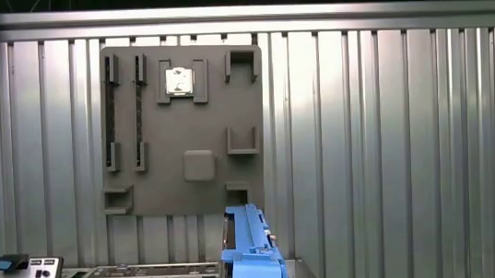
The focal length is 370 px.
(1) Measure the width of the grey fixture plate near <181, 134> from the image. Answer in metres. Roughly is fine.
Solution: About 0.20 metres
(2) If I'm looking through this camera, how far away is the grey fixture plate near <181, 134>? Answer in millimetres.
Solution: About 469 millimetres
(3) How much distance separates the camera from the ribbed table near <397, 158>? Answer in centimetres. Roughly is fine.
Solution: About 49 centimetres
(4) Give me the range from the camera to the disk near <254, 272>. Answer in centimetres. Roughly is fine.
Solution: About 13 centimetres
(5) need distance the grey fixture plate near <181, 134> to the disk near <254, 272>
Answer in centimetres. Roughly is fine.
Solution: About 35 centimetres
